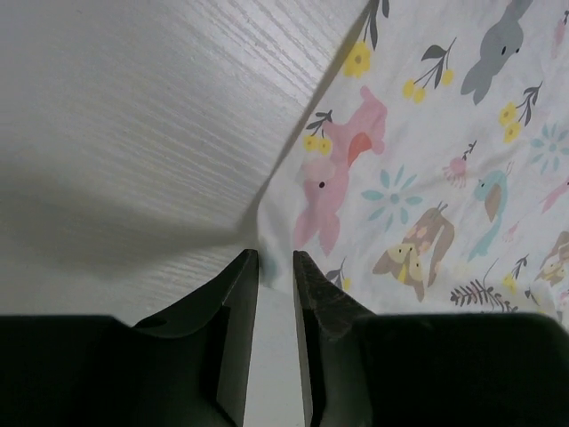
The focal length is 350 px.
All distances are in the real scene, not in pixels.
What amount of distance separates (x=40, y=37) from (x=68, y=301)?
0.088 meters

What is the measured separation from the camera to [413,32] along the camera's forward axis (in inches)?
6.08

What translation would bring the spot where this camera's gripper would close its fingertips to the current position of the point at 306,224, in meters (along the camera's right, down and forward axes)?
(0.015, -0.013, 0.020)

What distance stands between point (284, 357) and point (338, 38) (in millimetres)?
168

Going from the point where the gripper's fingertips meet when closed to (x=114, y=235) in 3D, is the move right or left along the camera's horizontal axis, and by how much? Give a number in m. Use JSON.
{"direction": "left", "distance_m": 0.058}

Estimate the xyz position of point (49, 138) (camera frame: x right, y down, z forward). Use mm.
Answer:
(-73, -25, 106)

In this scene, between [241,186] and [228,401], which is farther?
[241,186]

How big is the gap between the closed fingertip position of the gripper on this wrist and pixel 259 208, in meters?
0.022

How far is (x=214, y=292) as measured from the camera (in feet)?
0.313

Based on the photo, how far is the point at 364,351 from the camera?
0.039 m

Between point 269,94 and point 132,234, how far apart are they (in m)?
0.074

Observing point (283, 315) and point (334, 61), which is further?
point (283, 315)

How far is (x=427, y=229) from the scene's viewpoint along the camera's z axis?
0.717ft

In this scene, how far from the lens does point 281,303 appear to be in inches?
7.22

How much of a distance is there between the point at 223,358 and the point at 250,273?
54mm

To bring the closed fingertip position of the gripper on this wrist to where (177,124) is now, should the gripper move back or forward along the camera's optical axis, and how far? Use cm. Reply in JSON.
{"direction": "back", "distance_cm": 2.7}

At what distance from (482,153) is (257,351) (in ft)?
0.591

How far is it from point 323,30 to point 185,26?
0.175 feet

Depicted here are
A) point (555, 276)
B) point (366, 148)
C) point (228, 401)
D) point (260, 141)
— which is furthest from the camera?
point (555, 276)

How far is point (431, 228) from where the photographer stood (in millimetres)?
221

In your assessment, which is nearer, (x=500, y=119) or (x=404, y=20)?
(x=404, y=20)

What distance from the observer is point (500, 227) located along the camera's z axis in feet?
0.861

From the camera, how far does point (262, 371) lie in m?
0.199

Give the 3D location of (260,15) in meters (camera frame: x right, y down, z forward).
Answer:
(-0.009, -0.071, 0.121)

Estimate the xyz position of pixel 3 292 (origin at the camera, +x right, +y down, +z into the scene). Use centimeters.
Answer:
(-9.6, 2.5, 11.7)

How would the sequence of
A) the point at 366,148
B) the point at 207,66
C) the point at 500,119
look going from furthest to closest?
1. the point at 500,119
2. the point at 366,148
3. the point at 207,66

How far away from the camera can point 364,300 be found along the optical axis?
21.8cm
